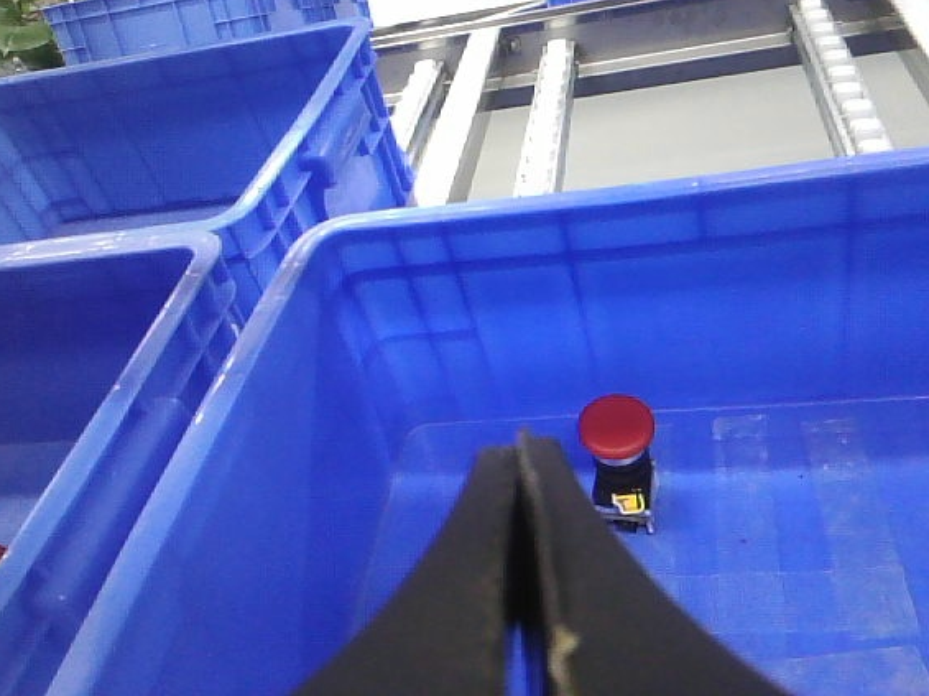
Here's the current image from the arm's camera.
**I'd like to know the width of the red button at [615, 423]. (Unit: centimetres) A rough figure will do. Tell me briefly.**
The estimated width of the red button at [615, 423] is 4 cm.

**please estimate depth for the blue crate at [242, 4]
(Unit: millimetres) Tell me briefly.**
The blue crate at [242, 4] has a depth from the camera of 1470 mm.

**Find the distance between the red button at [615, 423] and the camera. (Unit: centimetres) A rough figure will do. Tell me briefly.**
In this image, the depth of the red button at [615, 423] is roughly 40 cm.

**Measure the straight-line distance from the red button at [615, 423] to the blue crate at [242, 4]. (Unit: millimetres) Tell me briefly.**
The red button at [615, 423] and the blue crate at [242, 4] are 1320 mm apart.

